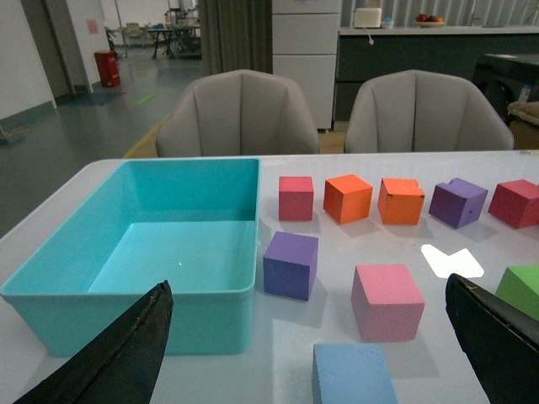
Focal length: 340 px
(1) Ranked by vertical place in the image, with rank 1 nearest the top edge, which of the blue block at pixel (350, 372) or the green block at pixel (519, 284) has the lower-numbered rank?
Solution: the green block
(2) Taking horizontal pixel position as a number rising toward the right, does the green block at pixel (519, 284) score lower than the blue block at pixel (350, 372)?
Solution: no
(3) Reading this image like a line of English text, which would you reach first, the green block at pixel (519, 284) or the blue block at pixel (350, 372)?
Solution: the blue block
